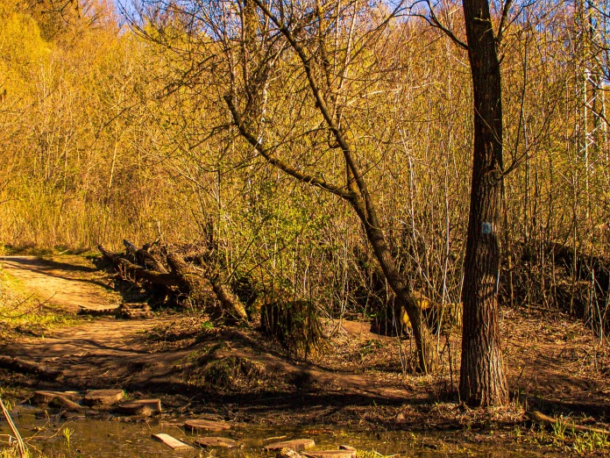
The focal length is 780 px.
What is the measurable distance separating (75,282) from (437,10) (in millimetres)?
10180

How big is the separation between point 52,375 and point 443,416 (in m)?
4.62

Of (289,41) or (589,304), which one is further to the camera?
(589,304)

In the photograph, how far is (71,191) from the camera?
77.4ft

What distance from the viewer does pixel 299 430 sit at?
279 inches

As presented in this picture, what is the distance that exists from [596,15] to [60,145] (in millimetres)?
18554

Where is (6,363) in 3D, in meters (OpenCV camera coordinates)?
(-3.62, 1.63, 9.47)

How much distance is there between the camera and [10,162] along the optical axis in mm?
9770

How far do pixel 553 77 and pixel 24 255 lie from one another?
46.8 feet

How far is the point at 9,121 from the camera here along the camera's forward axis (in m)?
8.51

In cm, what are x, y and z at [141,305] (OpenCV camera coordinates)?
(-279, 131, 1333)

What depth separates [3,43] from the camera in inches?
633

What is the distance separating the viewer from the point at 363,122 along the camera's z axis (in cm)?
990

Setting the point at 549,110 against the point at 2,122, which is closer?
the point at 2,122

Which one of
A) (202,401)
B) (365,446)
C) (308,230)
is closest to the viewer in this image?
(365,446)

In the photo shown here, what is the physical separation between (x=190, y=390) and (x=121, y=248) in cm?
1156

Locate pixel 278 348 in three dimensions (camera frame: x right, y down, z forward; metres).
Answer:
(-0.32, 1.43, 9.36)

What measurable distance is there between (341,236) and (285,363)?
83.2 inches

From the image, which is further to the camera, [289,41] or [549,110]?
[549,110]

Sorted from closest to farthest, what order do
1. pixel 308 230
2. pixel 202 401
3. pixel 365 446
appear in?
pixel 365 446 < pixel 202 401 < pixel 308 230

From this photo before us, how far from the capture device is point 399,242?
376 inches

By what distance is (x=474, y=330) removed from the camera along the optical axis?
23.5 ft

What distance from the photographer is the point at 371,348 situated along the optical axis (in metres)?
9.77
